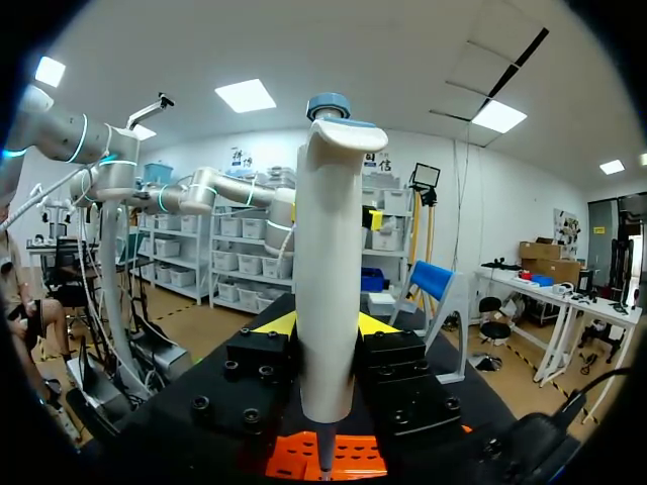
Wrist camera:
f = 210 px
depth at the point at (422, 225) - 2.57 meters
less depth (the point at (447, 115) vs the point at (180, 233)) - the point at (447, 115)
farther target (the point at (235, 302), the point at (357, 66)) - the point at (235, 302)
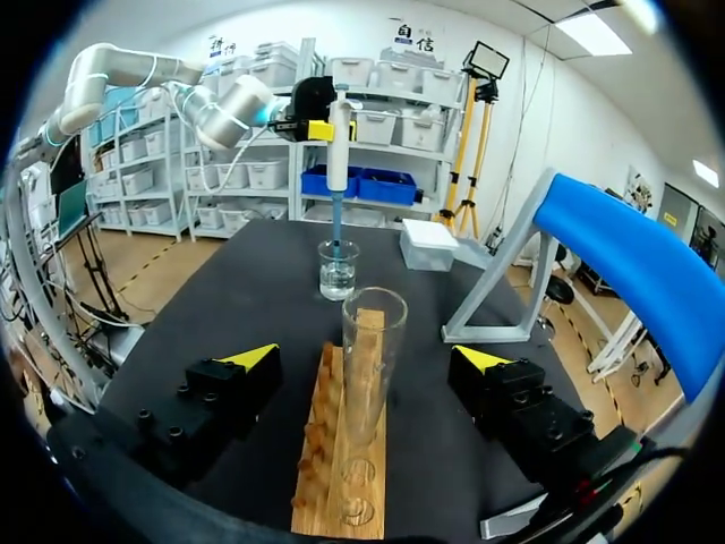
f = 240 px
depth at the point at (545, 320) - 1.49 meters
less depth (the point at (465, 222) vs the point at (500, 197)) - the point at (465, 222)
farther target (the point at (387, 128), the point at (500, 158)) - the point at (500, 158)
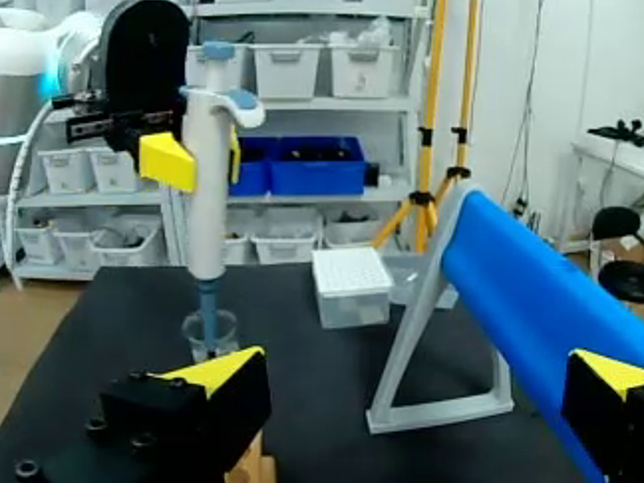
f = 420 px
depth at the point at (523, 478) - 0.33 meters
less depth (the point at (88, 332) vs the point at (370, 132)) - the point at (88, 332)
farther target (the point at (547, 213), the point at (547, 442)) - the point at (547, 213)
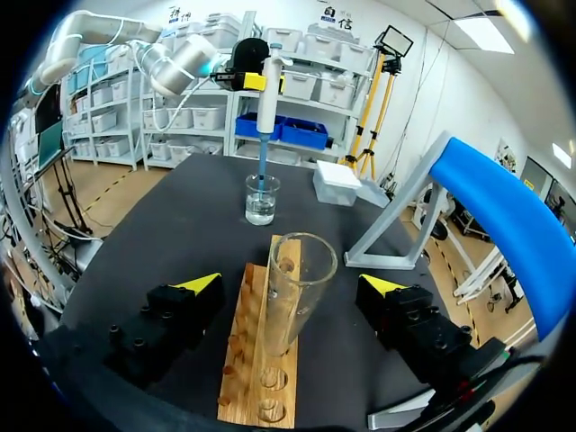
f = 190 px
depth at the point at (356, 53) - 1.16 meters
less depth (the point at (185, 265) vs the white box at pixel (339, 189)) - the point at (185, 265)
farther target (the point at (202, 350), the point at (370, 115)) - the point at (370, 115)
